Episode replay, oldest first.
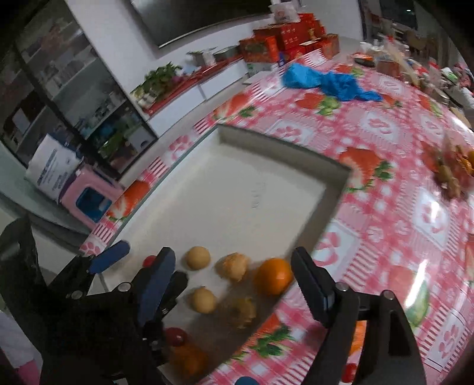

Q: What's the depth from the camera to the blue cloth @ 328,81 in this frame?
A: 29.2 centimetres
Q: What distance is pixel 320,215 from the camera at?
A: 18.1 centimetres
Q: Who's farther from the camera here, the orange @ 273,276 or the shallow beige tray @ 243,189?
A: the shallow beige tray
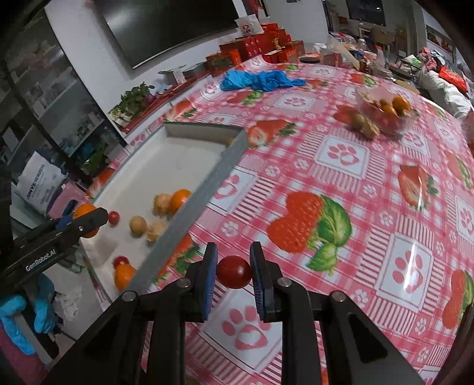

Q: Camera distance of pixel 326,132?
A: 24.8 centimetres
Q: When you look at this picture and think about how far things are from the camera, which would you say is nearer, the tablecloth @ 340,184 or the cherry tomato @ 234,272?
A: the cherry tomato
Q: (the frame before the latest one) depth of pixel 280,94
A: 32.9 centimetres
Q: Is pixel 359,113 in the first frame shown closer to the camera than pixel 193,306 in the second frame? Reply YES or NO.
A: NO
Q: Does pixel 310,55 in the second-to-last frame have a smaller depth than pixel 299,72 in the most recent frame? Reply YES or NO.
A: YES
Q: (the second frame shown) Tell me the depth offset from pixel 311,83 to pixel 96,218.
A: -21.1 centimetres
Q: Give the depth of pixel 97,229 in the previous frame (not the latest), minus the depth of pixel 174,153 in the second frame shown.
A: -8.1 centimetres
